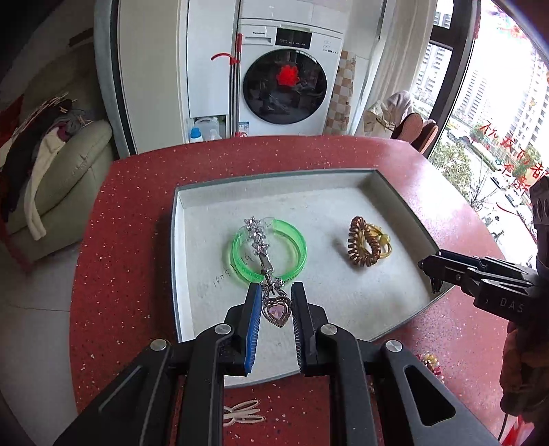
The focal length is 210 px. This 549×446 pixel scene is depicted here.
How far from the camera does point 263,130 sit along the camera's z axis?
1.20 m

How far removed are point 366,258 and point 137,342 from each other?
248 millimetres

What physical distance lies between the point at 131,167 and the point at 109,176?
0.148ft

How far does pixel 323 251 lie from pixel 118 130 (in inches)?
41.00

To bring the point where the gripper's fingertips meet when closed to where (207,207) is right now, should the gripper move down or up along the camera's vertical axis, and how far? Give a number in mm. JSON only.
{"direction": "up", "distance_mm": 69}

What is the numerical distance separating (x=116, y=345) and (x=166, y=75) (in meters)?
0.91

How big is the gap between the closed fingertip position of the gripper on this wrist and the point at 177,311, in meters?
0.08

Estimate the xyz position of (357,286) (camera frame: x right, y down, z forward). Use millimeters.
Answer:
(84, 54, 205)

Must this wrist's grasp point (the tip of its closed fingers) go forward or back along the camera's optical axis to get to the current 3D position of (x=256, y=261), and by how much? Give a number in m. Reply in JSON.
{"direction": "forward", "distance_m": 0.068}

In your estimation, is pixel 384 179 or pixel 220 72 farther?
pixel 220 72

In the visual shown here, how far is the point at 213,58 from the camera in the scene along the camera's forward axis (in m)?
0.64

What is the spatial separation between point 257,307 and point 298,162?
0.967 ft

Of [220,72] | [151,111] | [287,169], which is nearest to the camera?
[287,169]

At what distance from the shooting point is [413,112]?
0.75 meters

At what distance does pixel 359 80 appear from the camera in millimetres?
1133

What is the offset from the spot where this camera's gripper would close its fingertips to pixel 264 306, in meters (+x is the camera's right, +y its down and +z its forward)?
(-0.007, 0.010, -0.005)

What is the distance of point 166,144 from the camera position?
0.84 metres

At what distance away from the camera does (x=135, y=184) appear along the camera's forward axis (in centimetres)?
27.6

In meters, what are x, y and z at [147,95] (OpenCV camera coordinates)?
(-0.542, -0.581, 0.617)

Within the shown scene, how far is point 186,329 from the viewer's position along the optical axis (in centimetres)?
14.6

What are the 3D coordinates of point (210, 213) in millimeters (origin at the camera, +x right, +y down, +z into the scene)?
(-79, -25, 246)

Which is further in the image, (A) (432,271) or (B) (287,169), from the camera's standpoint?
(B) (287,169)

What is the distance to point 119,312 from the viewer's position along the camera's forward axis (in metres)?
0.16

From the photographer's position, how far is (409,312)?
0.19 meters

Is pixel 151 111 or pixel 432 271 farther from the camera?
pixel 151 111

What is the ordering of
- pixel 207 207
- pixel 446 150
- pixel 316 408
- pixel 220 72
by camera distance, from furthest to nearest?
1. pixel 446 150
2. pixel 220 72
3. pixel 207 207
4. pixel 316 408

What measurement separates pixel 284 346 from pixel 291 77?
1251 mm
